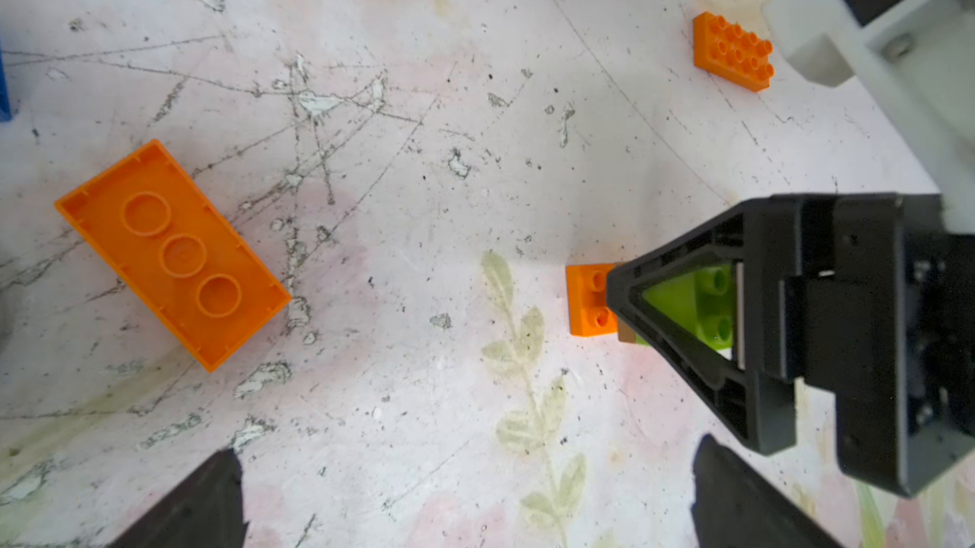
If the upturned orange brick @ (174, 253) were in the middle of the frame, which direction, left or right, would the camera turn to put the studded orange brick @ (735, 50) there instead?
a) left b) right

b

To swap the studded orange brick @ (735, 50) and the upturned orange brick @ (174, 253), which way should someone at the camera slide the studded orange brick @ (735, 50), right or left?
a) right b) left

b

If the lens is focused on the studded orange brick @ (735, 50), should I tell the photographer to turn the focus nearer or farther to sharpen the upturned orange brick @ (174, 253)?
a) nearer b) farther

a

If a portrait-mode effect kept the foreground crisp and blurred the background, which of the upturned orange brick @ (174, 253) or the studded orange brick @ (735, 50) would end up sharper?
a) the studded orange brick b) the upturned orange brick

b

